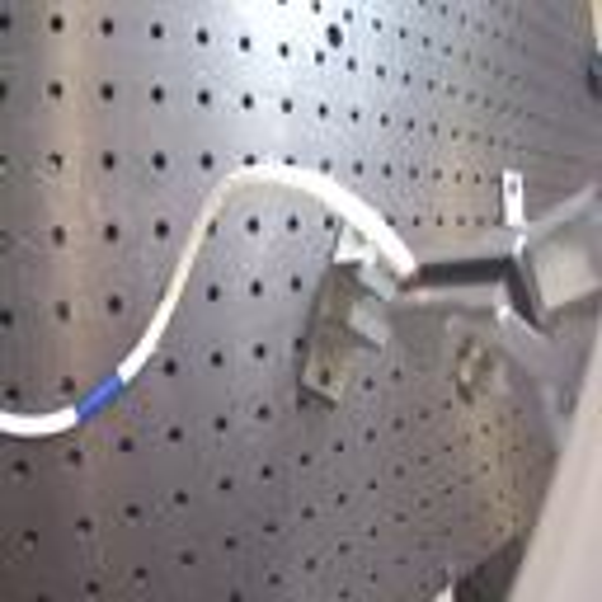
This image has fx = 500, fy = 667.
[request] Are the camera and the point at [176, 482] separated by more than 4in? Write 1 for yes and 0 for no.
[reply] 1
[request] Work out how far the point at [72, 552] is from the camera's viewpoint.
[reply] 7.8in
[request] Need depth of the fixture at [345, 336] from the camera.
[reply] 10.8in
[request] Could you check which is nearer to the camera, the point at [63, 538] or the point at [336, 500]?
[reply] the point at [63, 538]
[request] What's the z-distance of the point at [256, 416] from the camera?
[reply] 10.0in
